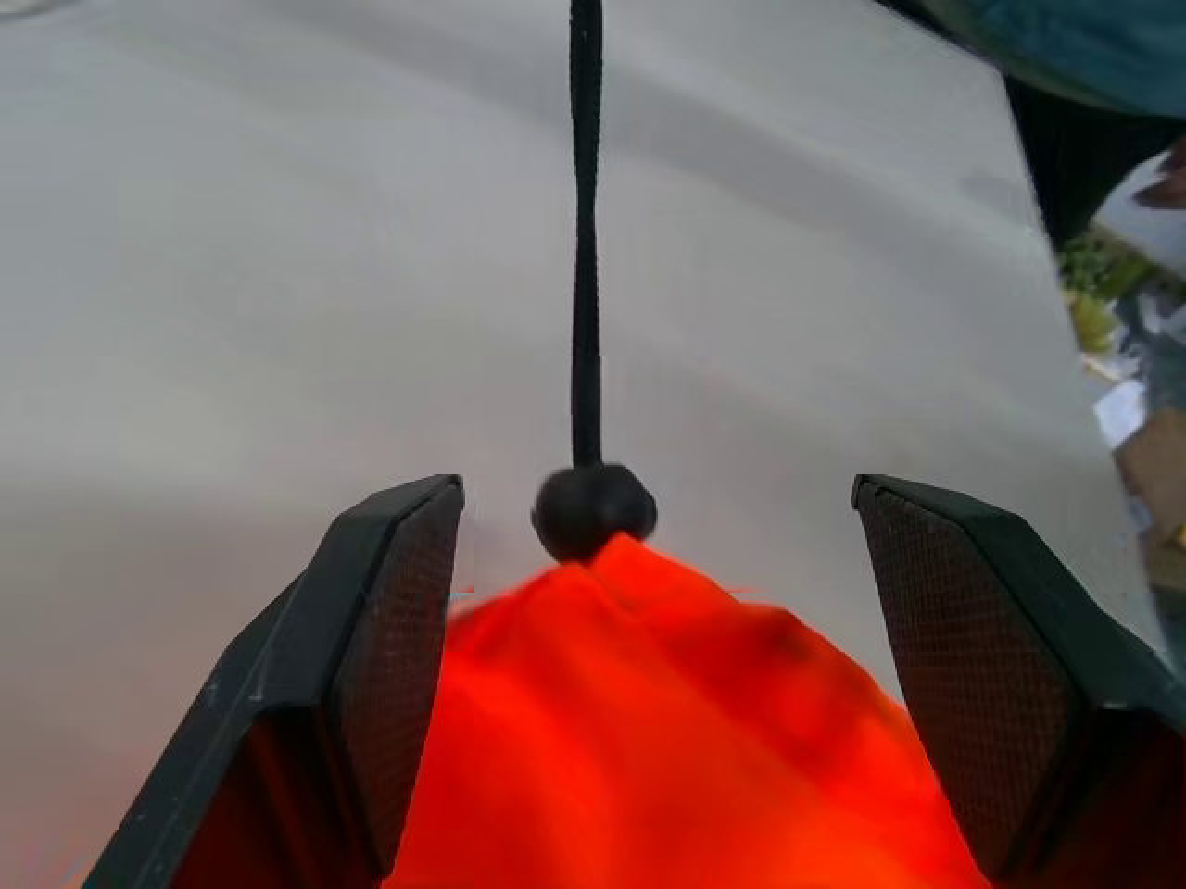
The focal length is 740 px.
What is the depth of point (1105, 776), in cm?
6.0
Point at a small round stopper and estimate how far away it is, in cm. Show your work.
Location: (593, 510)
Opposite edges: (536, 529), (645, 488)
Size in the image = sqrt((645 - 536)^2 + (529 - 488)^2) = 116 px
Actual size: about 1.8 cm
Depth = focal length * actual size / size in the image = 740 * 1.8 / 116 = 11.5 cm
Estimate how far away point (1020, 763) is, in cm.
6.6
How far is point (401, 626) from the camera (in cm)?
7.5
